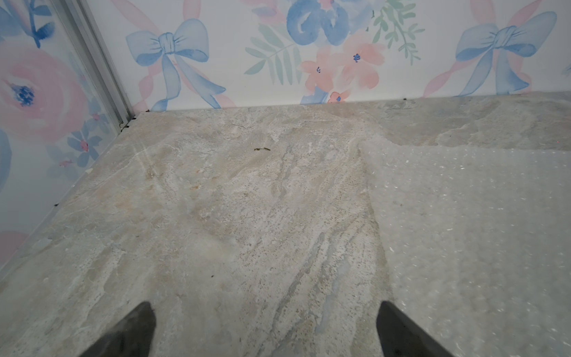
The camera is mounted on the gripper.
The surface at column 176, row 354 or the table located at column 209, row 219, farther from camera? The table located at column 209, row 219 is the farther one.
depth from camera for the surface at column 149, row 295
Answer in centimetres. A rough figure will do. Looks like 18cm.
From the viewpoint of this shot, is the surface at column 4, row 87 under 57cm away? Yes
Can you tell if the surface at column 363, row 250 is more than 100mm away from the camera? Yes
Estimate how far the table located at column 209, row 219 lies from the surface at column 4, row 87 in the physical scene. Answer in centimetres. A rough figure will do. roughly 30cm
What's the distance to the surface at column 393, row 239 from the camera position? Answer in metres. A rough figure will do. 0.22m, roughly.
